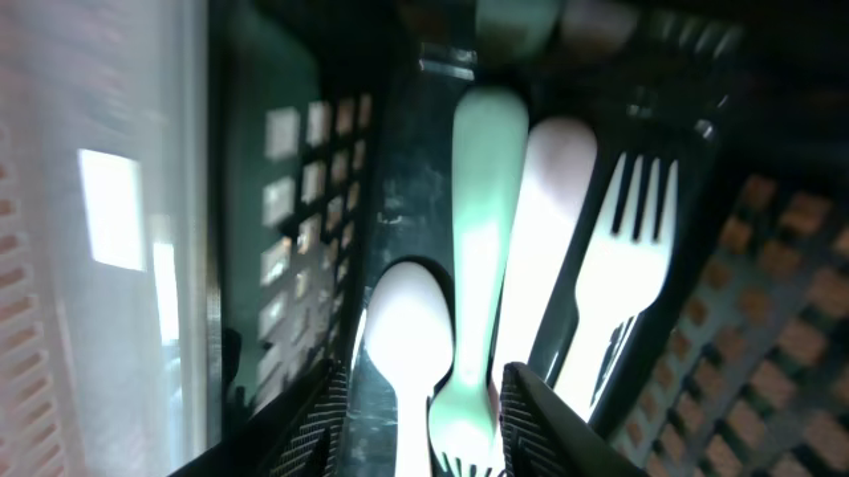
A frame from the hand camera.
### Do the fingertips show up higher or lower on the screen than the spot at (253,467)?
The fingertips are higher in the picture.

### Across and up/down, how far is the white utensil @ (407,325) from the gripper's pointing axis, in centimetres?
Go 0.5 centimetres to the left and 2.1 centimetres down.

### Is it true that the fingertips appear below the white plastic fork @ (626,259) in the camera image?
Yes.

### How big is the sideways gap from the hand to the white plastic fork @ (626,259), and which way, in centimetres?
Around 6.5 centimetres to the right.

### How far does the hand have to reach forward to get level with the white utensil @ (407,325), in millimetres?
It's 54 millimetres.

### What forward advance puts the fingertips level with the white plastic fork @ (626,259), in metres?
Around 0.049 metres to go.

